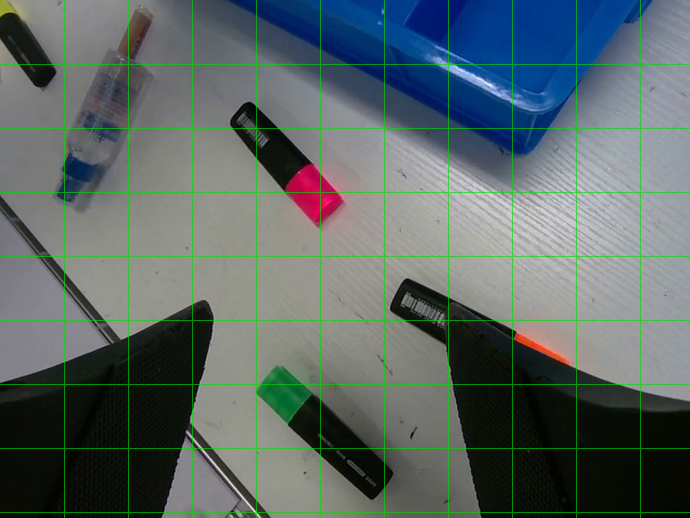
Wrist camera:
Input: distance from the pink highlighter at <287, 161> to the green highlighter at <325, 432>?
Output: 7.2 inches.
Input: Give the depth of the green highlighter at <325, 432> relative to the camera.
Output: 10.8 inches.
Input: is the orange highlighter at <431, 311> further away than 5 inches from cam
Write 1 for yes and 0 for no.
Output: 1
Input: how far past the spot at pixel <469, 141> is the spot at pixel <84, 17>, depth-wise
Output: 4.4 inches.
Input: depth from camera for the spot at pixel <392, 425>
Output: 10.8 inches.
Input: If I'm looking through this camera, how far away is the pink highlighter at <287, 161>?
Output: 11.4 inches.
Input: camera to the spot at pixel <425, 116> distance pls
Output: 10.8 inches.
